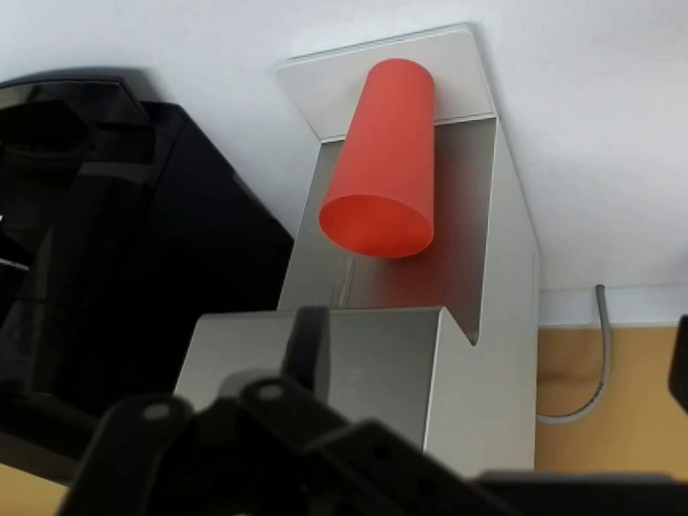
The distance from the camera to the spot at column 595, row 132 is 59 centimeters.
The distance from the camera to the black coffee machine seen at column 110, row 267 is 57 centimeters.
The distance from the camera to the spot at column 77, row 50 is 62 centimeters.
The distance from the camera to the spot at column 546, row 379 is 79 centimeters.
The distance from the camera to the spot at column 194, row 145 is 68 centimeters.
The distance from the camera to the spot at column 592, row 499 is 9 centimeters.
